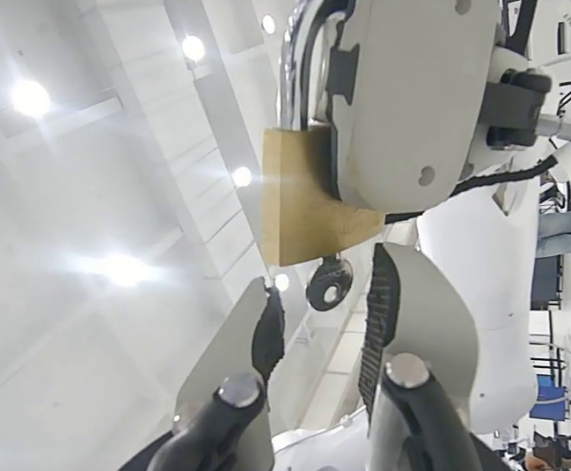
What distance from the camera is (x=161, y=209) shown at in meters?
3.838

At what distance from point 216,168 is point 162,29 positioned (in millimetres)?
1280

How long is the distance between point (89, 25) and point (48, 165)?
1.195 m

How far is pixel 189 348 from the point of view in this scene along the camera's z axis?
392.4 centimetres

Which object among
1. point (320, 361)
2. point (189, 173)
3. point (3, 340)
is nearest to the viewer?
point (3, 340)

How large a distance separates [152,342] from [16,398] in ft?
3.739

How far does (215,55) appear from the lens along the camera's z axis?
14.294 ft

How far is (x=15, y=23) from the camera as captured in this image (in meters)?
2.934

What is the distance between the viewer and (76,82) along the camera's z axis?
3272 millimetres

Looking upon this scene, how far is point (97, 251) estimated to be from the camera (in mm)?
3287

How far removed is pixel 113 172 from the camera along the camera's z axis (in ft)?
11.431

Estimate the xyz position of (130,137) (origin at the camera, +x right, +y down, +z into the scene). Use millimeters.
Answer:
(-1258, -826, 3636)

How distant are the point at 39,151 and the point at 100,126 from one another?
22.36 inches

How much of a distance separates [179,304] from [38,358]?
1317 millimetres

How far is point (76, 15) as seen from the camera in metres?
3.311

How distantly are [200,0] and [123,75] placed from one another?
4.169ft

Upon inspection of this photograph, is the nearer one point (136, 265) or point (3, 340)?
point (3, 340)

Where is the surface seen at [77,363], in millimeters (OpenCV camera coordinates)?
(-1507, 929, 3043)

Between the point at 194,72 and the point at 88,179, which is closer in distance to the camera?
the point at 88,179

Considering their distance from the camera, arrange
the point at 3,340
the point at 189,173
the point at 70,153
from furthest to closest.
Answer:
the point at 189,173, the point at 70,153, the point at 3,340

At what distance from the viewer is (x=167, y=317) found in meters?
3.757

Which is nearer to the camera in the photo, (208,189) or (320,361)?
(208,189)

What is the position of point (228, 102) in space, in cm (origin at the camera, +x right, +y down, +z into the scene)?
(-53.1, -136.3, 445.0)
